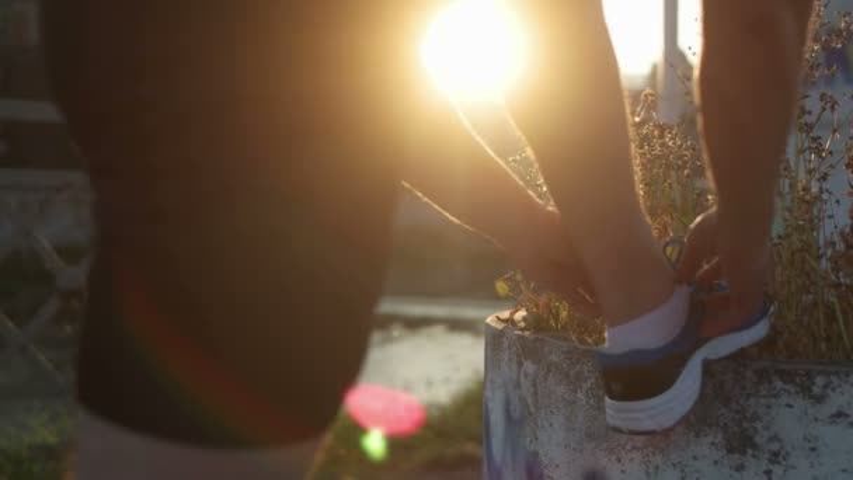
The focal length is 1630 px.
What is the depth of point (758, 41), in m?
1.261
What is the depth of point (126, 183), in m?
1.157
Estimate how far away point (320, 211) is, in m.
1.171
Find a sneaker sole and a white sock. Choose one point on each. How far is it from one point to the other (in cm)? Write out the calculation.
Sneaker sole: at (681, 388), depth ≈ 142.5 cm
White sock: at (651, 326), depth ≈ 137.8 cm
Offset across the image ≈ 6.5 cm
Depth offset = 142.5 - 137.8 = 4.7 cm
Distance = √(offset across the image² + depth offset²) = √(6.5² + 4.7²) = 8.0 cm
